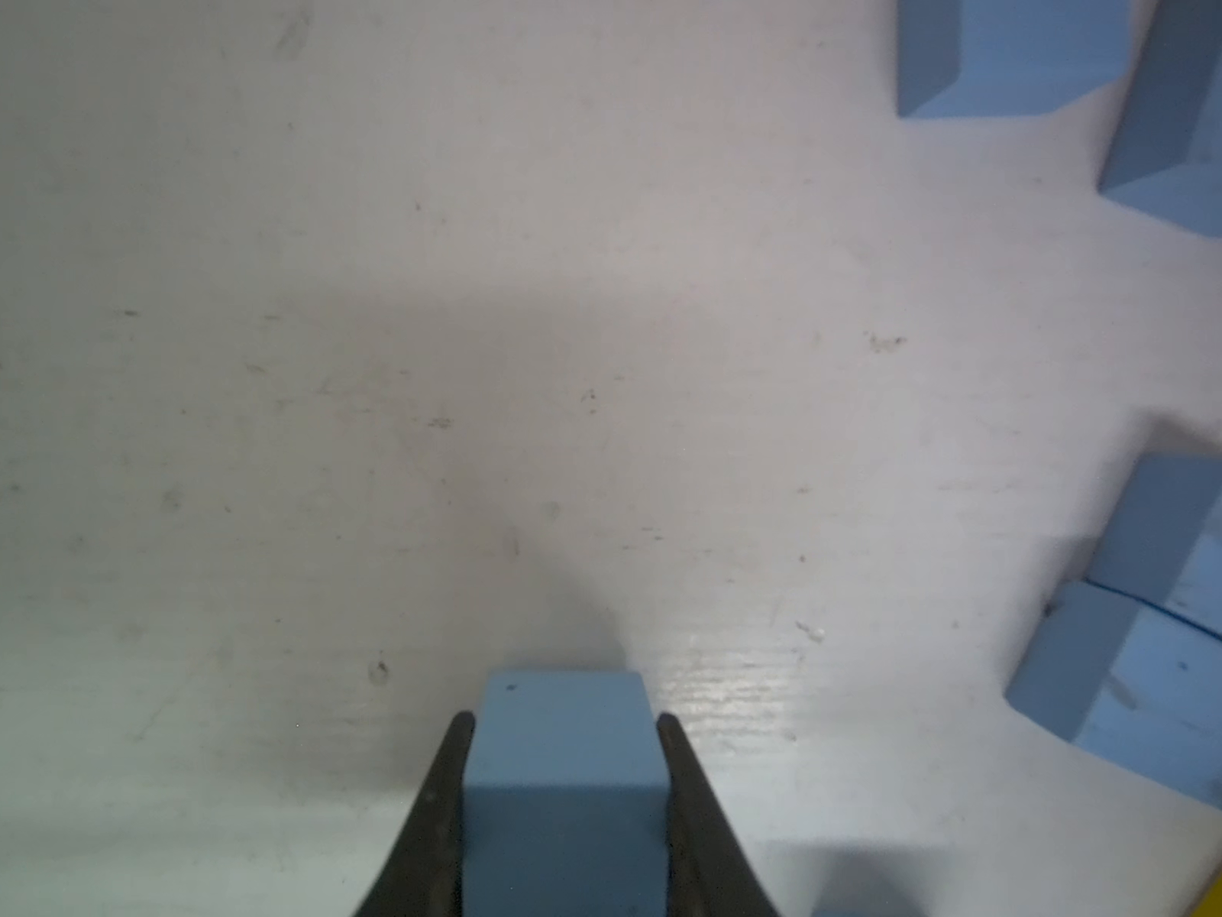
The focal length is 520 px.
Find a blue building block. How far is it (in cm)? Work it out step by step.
Pixel: (564, 769)
Endpoints: (464, 793), (667, 795)
Apparent size = √((667 - 464)² + (795 - 793)²) = 203 px
Physical size ≈ 2.9 cm
Distance from the camera = focal length · physical size / apparent size = 520 · 2.9 / 203 = 7.4 cm
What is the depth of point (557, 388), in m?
0.098
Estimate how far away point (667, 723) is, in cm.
8.9
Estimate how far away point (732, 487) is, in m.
0.101
